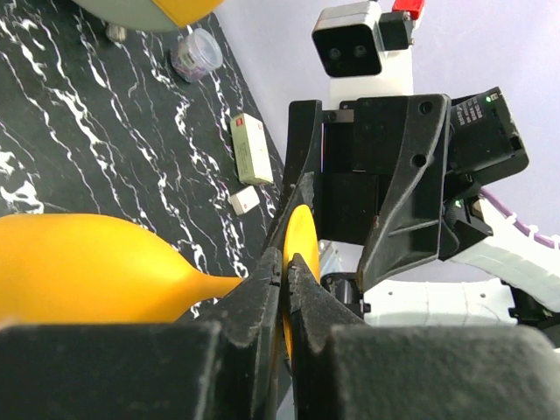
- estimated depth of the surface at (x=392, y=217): 7.8 in
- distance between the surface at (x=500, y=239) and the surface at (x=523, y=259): 1.8 in
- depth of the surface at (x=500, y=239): 14.5 in
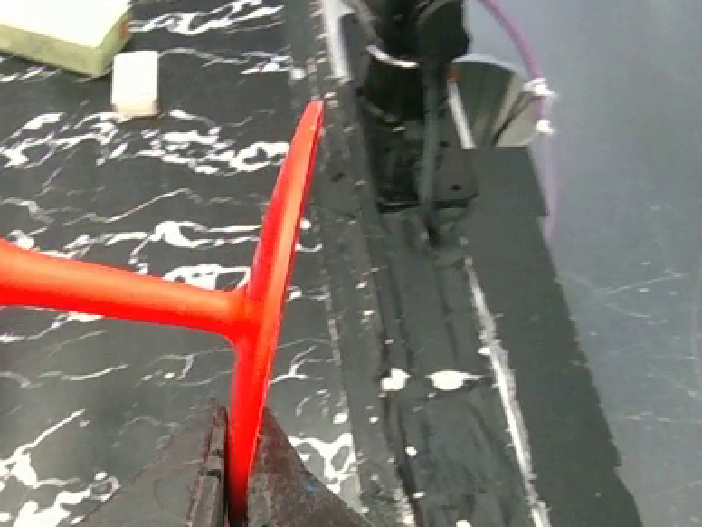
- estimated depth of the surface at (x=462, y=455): 17.8 in
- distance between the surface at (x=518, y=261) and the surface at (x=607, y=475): 5.8 in
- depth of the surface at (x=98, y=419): 17.5 in
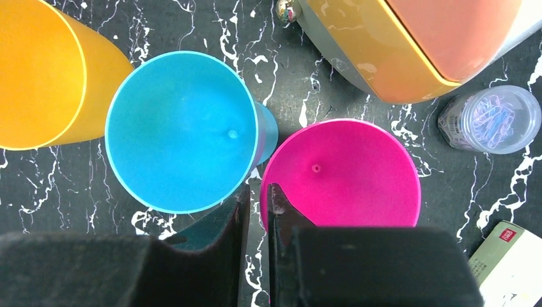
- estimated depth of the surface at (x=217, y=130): 9.3 in
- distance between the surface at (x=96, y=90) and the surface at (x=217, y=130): 3.9 in
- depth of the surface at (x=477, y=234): 11.9 in
